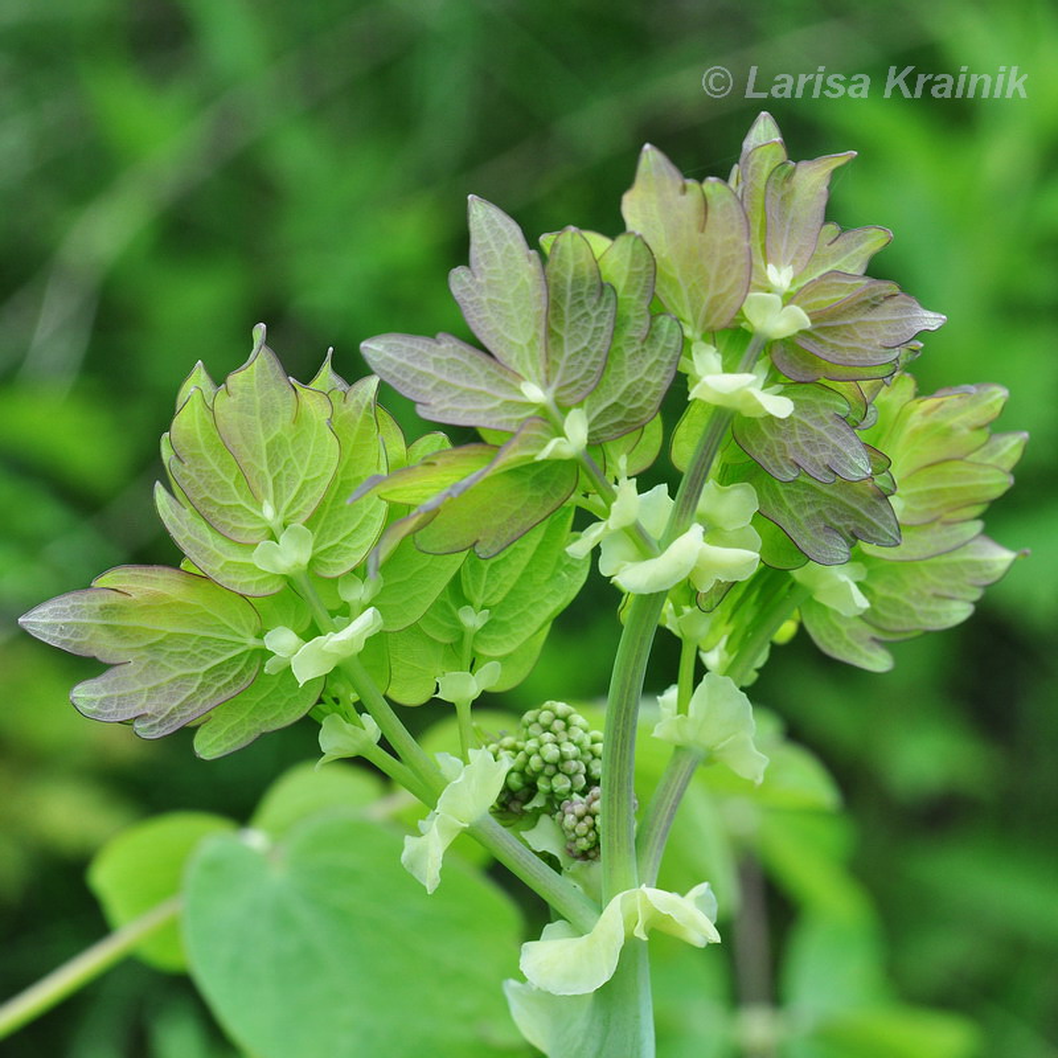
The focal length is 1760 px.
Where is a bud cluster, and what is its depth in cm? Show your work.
Position in the image: (549, 761)
Edge pixels: (508, 813), (582, 717)
Apparent span = sqrt((582 - 508)**2 + (813 - 717)**2) = 121 px
True span ~ 1.4 cm
Depth = focal length * true span / apparent span = 1760 * 1.4 / 121 = 20.4 cm
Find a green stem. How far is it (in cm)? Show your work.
Position in the image: (627, 725)
Edge pixels: (627, 1053), (754, 339)
Apparent span = sqrt((754 - 627)**2 + (1053 - 339)**2) = 725 px
True span ~ 7.9 cm
Depth = focal length * true span / apparent span = 1760 * 7.9 / 725 = 19.2 cm
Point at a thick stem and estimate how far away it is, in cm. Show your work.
Position in the image: (435, 784)
Edge pixels: (295, 581), (583, 930)
Apparent span = sqrt((583 - 295)**2 + (930 - 581)**2) = 452 px
True span ~ 5.0 cm
Depth = focal length * true span / apparent span = 1760 * 5.0 / 452 = 19.5 cm
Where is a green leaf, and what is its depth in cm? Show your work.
Position in the image: (154, 646)
Edge pixels: (21, 624), (259, 659)
Apparent span = sqrt((259 - 21)**2 + (659 - 624)**2) = 241 px
True span ~ 2.7 cm
Depth = focal length * true span / apparent span = 1760 * 2.7 / 241 = 19.7 cm
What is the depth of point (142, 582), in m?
0.20
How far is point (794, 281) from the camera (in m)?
0.20
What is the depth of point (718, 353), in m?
0.20
